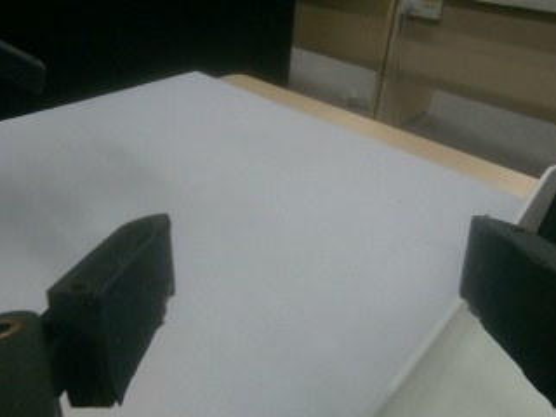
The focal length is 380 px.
| direct distance the surface at 32,26–the surface at 251,303 | 39.2 inches. |
| range to the surface at 237,339 | 9.6 inches. |
| closer: the surface at 251,303 or the surface at 348,94 | The surface at 251,303. |
| true distance the surface at 542,158 to the surface at 54,164 | 84.5 inches. |
